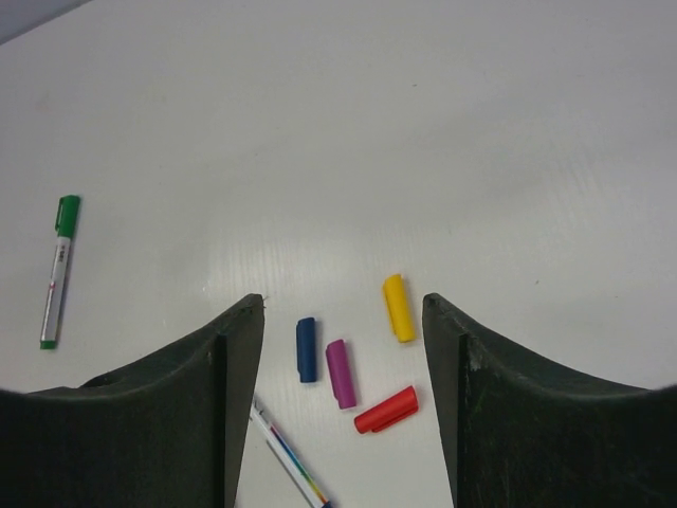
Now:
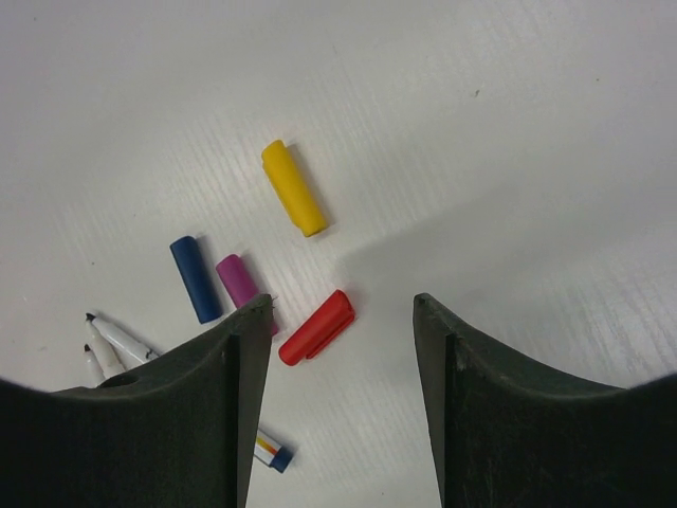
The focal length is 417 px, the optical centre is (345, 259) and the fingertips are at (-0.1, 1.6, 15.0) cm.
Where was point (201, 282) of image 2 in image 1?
[310, 353]
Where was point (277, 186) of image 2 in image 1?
[390, 303]
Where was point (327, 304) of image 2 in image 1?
[400, 394]
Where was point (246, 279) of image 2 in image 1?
[345, 361]
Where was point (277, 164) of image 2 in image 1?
[393, 289]
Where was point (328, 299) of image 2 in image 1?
[402, 391]
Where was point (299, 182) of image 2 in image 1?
[405, 305]
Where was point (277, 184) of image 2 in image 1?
[390, 302]
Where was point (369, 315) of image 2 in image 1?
[429, 411]
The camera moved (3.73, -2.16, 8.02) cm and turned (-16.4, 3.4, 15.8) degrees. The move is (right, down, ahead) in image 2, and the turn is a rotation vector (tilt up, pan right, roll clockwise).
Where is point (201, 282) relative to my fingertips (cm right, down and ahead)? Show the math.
Match in image 1: (310, 353)
Lens distortion: small
Without the rotation = (310, 353) rotated by (16.4, -3.4, -15.8) degrees = (297, 243)
Shift in x = 297 - 201 = 96 px
Pixels from centre = 297 - 345 = -48 px
Depth = (focal length * move right - pixels from centre * move ahead) / shift = (417 * 3.73 - (-48) * 8.02) / 96 = (1555.41 - (-384.96)) / 96 = 1940.37 / 96 = 20.2 cm
Right of the camera = (x - centre x) * depth / focal length = (201 - 345) * 20.2 / 417 = -7.0 cm
Down from the camera = (y - centre y) * depth / focal length = (282 - 259) * 20.2 / 417 = 1.1 cm
Offset = (right, down, depth) - fingertips = (-7.0, 1.1, 20.2) - (-0.1, 1.6, 15.0) = (-6.9, -0.5, 5.2) cm
Would the fingertips close on that exact spot? no
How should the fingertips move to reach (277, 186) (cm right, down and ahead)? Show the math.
Match in image 1: (390, 303)
Lens distortion: small
Without the rotation = (390, 303) rotated by (16.4, -3.4, -15.8) degrees = (359, 173)
Shift in x = 359 - 277 = 82 px
Pixels from centre = 359 - 345 = 14 px
Depth = (focal length * move right - pixels from centre * move ahead) / shift = (417 * 3.73 - 14 * 8.02) / 82 = (1555.41 - 112.28) / 82 = 1443.13 / 82 = 17.6 cm
Right of the camera = (x - centre x) * depth / focal length = (277 - 345) * 17.6 / 417 = -2.9 cm
Down from the camera = (y - centre y) * depth / focal length = (186 - 259) * 17.6 / 417 = -3.1 cm
Offset = (right, down, depth) - fingertips = (-2.9, -3.1, 17.6) - (-0.1, 1.6, 15.0) = (-2.8, -4.7, 2.6) cm
Would the fingertips close on that exact spot? no
